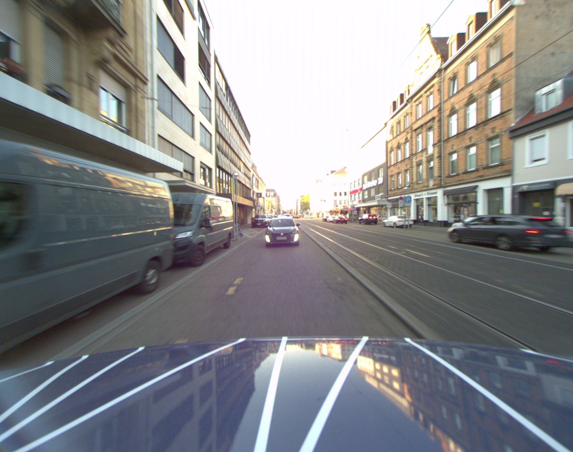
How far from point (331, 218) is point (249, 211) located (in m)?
16.4

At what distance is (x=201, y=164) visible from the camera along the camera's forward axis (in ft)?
63.0

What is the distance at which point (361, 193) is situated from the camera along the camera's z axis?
5208 cm

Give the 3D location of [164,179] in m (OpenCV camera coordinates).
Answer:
(-6.74, -2.56, 12.97)

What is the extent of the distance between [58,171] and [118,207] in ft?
3.58

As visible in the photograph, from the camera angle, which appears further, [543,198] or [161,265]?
[543,198]

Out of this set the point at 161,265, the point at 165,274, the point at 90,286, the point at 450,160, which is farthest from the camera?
the point at 450,160

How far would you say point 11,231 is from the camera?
2473 mm

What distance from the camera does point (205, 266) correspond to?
819 centimetres

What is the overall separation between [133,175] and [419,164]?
2994cm

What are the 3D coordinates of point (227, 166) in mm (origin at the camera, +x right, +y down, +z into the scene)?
(-6654, -6695, 26517)

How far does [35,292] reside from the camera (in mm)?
2566

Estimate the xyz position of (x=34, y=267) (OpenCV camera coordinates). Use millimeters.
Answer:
(-2688, 437, 2537)

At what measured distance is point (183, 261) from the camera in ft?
22.1

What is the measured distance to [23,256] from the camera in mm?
2428

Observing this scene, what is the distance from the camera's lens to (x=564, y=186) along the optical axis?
13891mm

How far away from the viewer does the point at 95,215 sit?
11.2 ft

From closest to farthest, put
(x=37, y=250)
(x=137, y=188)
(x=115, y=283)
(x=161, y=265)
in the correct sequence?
(x=37, y=250) < (x=115, y=283) < (x=137, y=188) < (x=161, y=265)

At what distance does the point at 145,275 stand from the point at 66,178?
235cm

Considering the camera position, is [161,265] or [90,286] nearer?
[90,286]

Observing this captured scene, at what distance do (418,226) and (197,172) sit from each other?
25449 mm

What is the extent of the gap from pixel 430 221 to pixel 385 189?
12.6m
